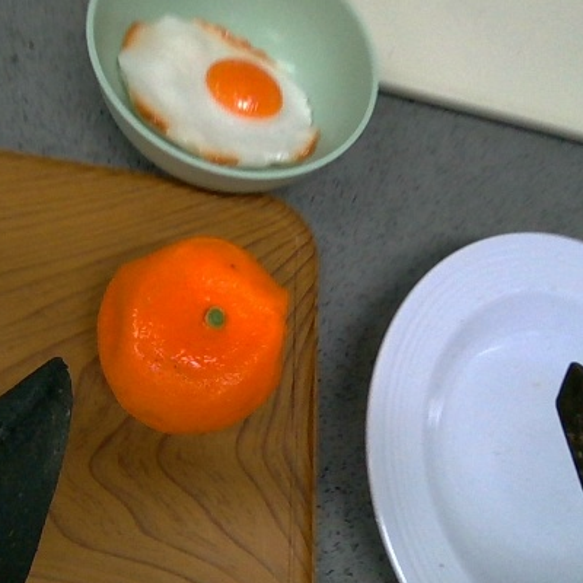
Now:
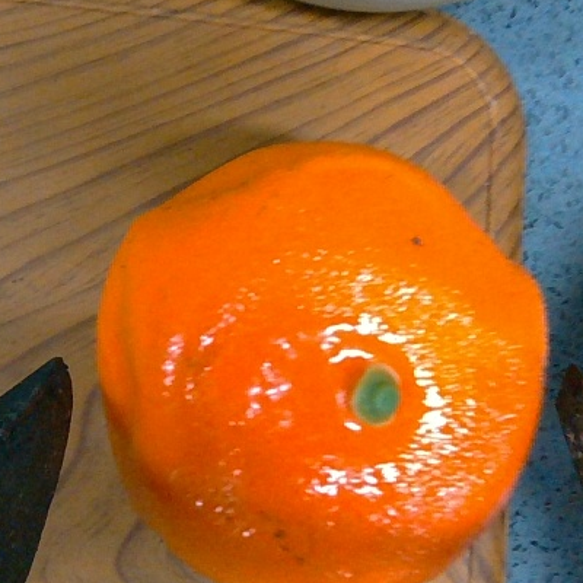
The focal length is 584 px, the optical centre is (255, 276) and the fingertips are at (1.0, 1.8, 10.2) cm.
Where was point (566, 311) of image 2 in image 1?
[348, 351]
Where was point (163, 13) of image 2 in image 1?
[134, 189]
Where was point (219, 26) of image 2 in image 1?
[160, 196]
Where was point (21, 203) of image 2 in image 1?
[56, 271]
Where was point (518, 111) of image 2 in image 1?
[311, 243]
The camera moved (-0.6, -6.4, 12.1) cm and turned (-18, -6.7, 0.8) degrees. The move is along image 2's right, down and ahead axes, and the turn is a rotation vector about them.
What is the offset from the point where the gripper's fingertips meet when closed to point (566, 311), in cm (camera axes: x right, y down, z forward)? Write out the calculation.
Same point in image 1: (348, 351)
Lens distortion: small
Without the rotation = (348, 351) rotated by (18, 6.7, -0.8) degrees = (421, 163)
Disparity in y = 163 - 311 = -148 px
Pixels from centre = 163 - 276 = -113 px
Depth = (focal length * move down - pixels from centre * move ahead) / disparity = (584 * (-6.4) - (-113) * 12.1) / (-148) = (-3737.6 - (-1367.3)) / (-148) = -2370.3 / (-148) = 16.0 cm
Right of the camera = (x - centre x) * depth / focal length = (566 - 255) * 16.0 / 584 = 8.5 cm
Down from the camera = (y - centre y) * depth / focal length = (311 - 276) * 16.0 / 584 = 1.0 cm
Offset = (right, down, depth) - fingertips = (8.5, 1.0, 16.0) - (1.0, 1.8, 10.2) = (7.5, -0.8, 5.8) cm
Between the fingers? no
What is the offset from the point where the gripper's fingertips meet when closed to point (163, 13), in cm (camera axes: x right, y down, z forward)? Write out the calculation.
Same point in image 1: (134, 189)
Lens distortion: small
Without the rotation = (134, 189) rotated by (18, 6.7, -0.8) degrees = (193, -10)
Disparity in x = 193 - 163 = 30 px
Pixels from centre = 193 - 255 = -62 px
Depth = (focal length * move right - pixels from centre * move ahead) / disparity = (584 * (-0.6) - (-62) * 12.1) / 30 = (-350.4 - (-750.2)) / 30 = 399.8 / 30 = 13.3 cm
Right of the camera = (x - centre x) * depth / focal length = (163 - 255) * 13.3 / 584 = -2.1 cm
Down from the camera = (y - centre y) * depth / focal length = (13 - 276) * 13.3 / 584 = -6.0 cm
Offset = (right, down, depth) - fingertips = (-2.1, -6.0, 13.3) - (1.0, 1.8, 10.2) = (-3.1, -7.8, 3.1) cm
Between the fingers? no
